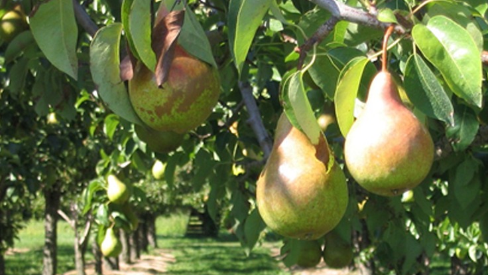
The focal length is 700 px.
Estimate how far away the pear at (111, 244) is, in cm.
394.1
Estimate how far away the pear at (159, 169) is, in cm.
336.7
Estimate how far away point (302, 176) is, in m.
1.084
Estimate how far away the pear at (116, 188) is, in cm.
321.1
